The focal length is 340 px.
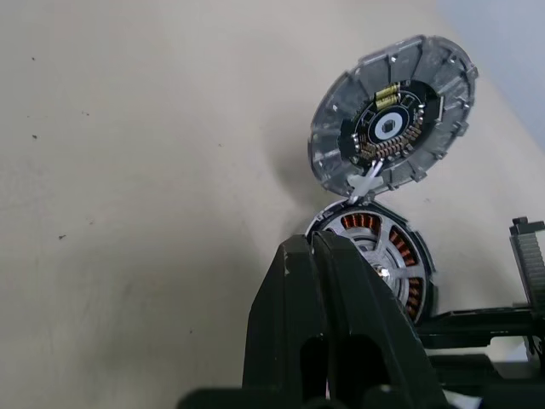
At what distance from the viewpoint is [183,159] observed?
0.194 m

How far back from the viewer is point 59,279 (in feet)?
0.452

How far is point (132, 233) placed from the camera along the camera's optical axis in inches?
6.34

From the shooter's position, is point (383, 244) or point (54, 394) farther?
point (383, 244)

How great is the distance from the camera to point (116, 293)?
0.479 feet

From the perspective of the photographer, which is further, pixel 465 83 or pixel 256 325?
pixel 465 83

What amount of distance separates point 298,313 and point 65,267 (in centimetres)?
12.1

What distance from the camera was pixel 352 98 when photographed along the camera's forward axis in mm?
140

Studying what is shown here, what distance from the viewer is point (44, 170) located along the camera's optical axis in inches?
6.03

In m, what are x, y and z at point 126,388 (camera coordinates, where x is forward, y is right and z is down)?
(0.133, -0.059, 0.073)

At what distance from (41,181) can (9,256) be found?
36 millimetres

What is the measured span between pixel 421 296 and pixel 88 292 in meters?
0.167

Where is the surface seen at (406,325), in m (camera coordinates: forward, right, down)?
(0.064, 0.026, 0.023)

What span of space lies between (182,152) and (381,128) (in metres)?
0.111

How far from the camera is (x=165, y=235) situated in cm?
16.9

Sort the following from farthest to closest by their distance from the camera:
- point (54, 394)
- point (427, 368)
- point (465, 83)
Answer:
point (465, 83) > point (54, 394) > point (427, 368)

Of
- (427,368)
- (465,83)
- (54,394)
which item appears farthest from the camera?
(465,83)

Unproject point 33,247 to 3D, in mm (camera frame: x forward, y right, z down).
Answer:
(138, -100, 17)

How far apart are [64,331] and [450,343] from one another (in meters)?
0.182

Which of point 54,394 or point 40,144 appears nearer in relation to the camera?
point 54,394

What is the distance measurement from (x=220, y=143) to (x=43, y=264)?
116 mm

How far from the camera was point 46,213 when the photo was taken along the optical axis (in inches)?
5.75

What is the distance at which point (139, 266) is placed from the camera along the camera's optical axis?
0.511ft
